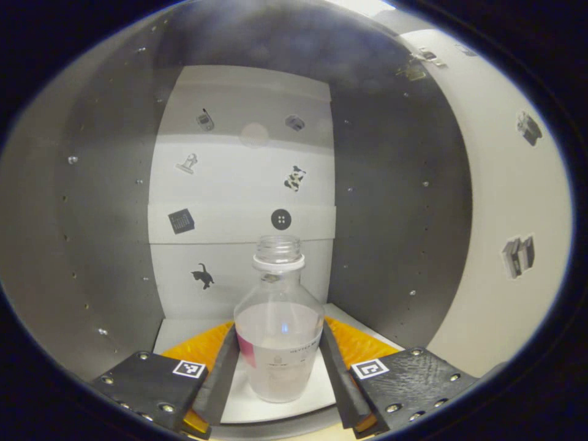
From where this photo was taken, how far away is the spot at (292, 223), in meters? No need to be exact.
Roughly 0.37 meters from the viewpoint.
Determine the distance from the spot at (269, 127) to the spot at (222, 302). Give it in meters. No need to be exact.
Roughly 0.40 meters in a straight line.
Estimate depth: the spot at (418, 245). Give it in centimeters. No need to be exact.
Close to 22 centimeters.
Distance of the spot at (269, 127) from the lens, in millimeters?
Roughly 352 millimeters from the viewpoint.
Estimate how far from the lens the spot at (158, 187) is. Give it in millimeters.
Approximately 272 millimeters.
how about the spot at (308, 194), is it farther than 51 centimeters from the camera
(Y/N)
N
